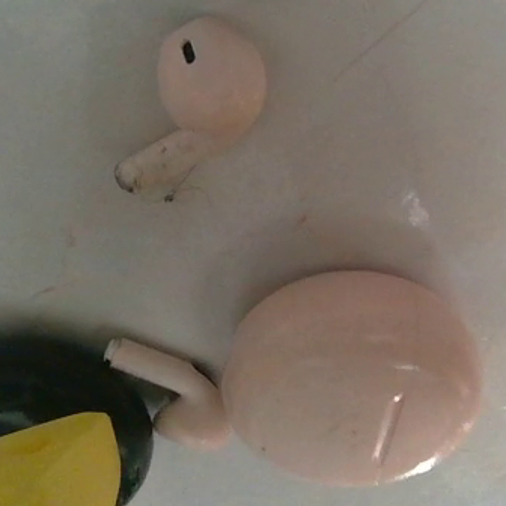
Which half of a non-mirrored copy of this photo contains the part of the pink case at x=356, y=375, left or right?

right

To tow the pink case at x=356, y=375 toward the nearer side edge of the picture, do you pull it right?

yes

